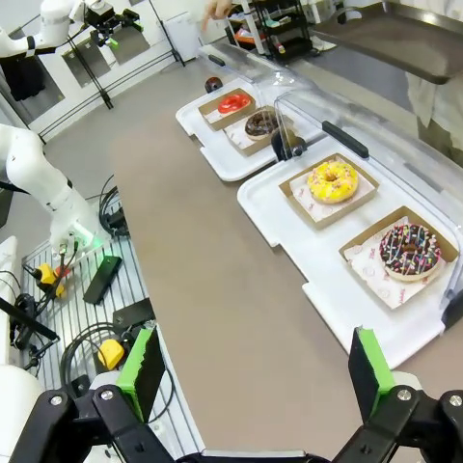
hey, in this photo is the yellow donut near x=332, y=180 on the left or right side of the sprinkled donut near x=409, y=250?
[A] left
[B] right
[A] left
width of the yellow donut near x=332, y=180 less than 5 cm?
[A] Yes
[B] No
[B] No
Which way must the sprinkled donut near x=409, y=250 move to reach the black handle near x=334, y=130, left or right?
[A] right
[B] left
[B] left
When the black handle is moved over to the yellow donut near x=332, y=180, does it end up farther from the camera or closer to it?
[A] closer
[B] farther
[B] farther
